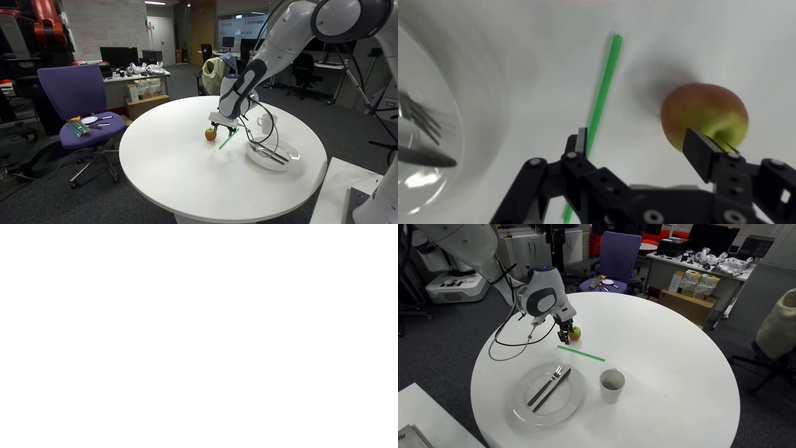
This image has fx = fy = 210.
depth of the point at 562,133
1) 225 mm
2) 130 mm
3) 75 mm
1
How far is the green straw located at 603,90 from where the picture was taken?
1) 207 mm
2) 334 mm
1
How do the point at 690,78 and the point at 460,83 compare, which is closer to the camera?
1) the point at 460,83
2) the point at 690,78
1
